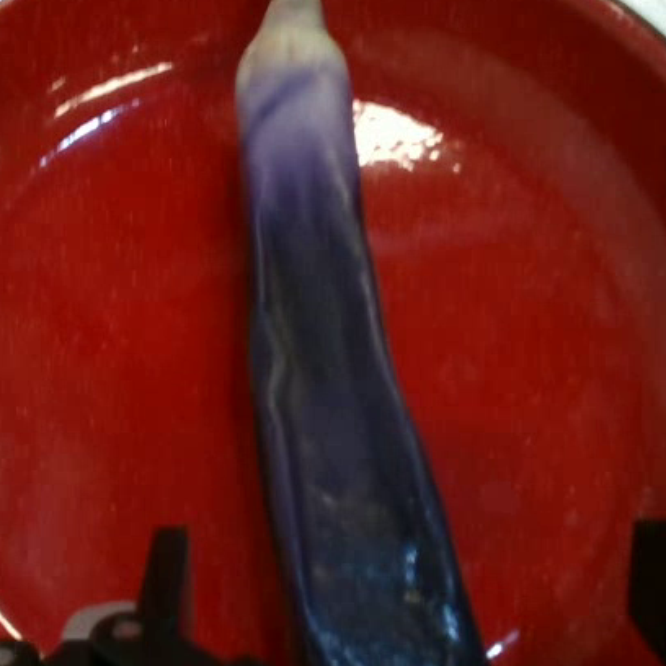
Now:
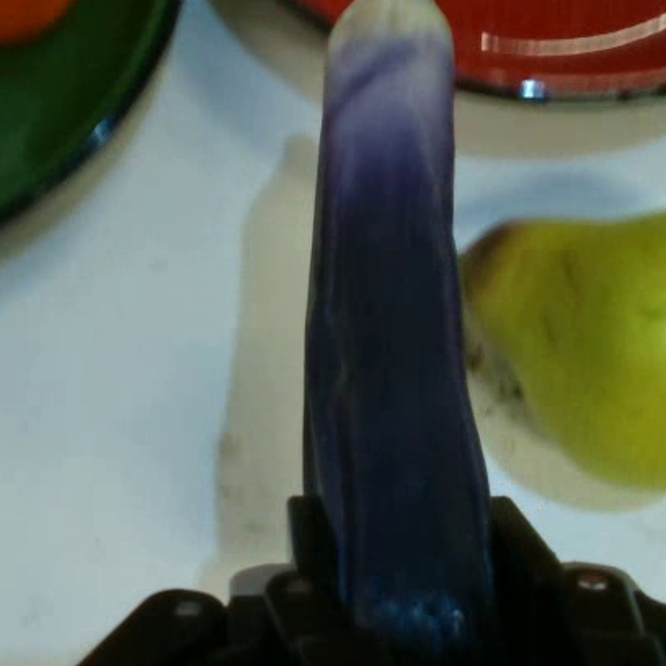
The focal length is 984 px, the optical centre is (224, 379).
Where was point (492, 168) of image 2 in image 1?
out of view
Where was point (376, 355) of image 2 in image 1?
moved
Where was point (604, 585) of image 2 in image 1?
on the gripper
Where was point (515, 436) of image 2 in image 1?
out of view
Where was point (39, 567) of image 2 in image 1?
out of view
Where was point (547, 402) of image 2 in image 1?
out of view
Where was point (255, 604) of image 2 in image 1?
on the gripper
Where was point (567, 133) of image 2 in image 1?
out of view
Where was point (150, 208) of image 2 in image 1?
out of view
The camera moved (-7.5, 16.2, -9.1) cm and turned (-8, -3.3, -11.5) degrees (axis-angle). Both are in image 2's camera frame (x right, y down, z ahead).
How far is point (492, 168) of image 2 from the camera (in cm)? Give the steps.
In image 1: out of view, so can't triangulate
Estimated depth ~ 32.8 cm
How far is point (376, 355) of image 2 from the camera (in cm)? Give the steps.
In image 1: it moved, so can't triangulate
Estimated depth ~ 16.8 cm
